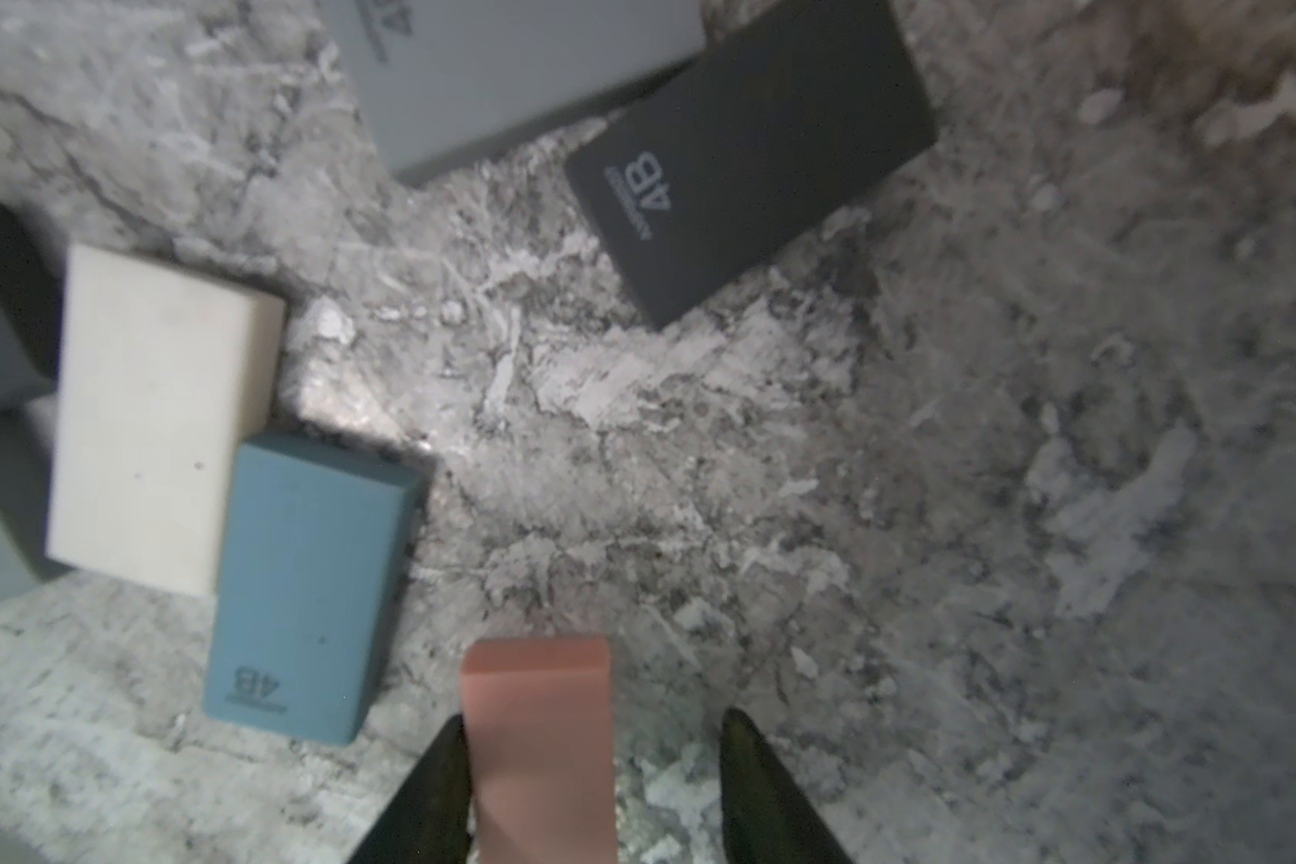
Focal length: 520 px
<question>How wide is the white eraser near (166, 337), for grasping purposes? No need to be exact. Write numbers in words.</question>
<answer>Three centimetres</answer>
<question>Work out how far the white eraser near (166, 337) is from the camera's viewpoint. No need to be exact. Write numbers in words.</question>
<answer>Seven centimetres</answer>
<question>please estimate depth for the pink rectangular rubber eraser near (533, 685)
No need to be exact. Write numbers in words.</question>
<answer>Nine centimetres</answer>
